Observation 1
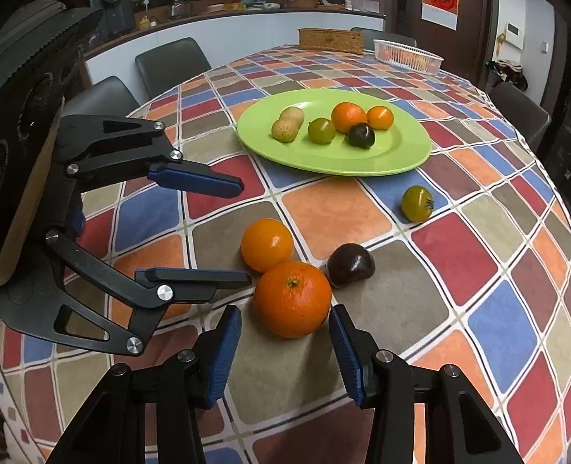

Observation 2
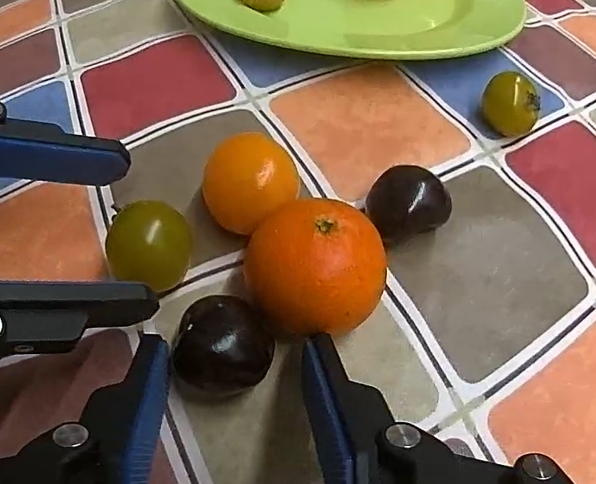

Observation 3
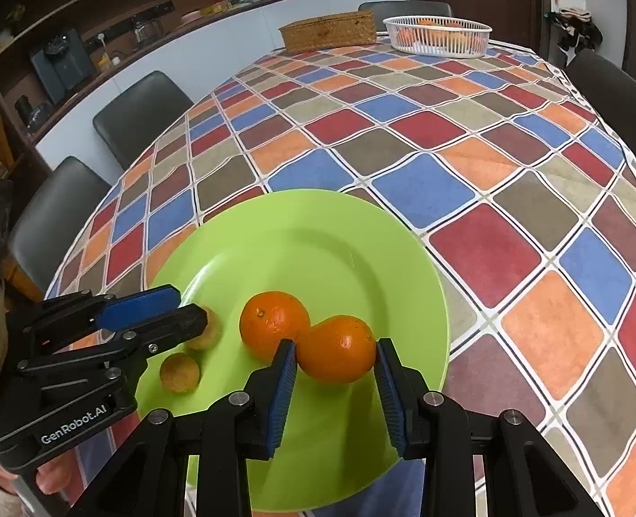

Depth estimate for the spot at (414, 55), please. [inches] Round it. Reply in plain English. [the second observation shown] The z-distance from the camera to the spot at (414, 55) is 8in.
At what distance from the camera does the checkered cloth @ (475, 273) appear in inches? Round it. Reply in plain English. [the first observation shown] The camera is separated from the checkered cloth @ (475, 273) by 5in.
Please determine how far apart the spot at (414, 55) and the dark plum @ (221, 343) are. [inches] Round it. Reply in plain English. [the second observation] In the real scene, the spot at (414, 55) and the dark plum @ (221, 343) are separated by 6in, point to point.
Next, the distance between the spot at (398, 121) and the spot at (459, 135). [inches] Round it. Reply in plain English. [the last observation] distance from the spot at (398, 121) to the spot at (459, 135) is roughly 3in
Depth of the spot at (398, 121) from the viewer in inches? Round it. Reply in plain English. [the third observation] The spot at (398, 121) lies at roughly 11in from the camera.
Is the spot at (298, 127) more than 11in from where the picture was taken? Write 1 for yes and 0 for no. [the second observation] 0
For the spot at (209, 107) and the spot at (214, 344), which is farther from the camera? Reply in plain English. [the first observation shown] Of the spot at (209, 107) and the spot at (214, 344), the more remote from the camera is the spot at (209, 107).
